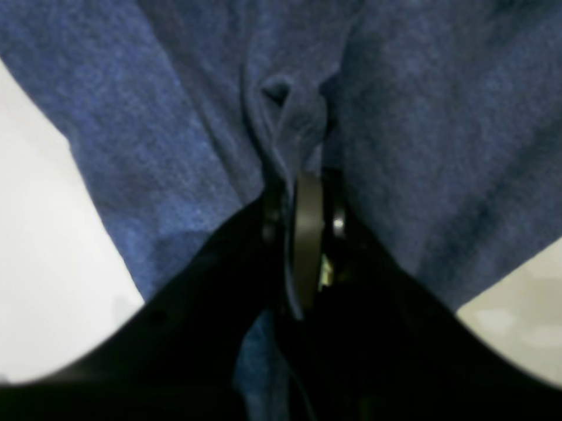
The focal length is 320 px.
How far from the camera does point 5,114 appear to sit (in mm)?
111

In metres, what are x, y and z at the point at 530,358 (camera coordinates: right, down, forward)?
(0.119, 0.071, 0.141)

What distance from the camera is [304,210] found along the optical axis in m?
0.094

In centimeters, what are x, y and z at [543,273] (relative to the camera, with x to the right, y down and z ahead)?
(12.2, 2.9, 13.8)

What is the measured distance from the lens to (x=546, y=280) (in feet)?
0.453

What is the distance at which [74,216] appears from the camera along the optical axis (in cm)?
11.5

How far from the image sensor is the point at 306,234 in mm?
94

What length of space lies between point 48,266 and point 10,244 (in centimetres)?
1.4

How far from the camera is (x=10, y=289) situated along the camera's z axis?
0.114 meters

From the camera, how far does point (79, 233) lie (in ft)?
0.380

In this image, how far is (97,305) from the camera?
118 mm

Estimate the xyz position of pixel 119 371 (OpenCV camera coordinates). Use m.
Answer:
(-0.025, 0.025, 0.050)

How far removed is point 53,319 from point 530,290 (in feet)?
0.644

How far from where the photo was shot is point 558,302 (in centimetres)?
13.9

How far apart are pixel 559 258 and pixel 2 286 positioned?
226 millimetres

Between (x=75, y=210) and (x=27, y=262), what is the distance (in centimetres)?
2.4

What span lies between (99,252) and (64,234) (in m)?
0.013
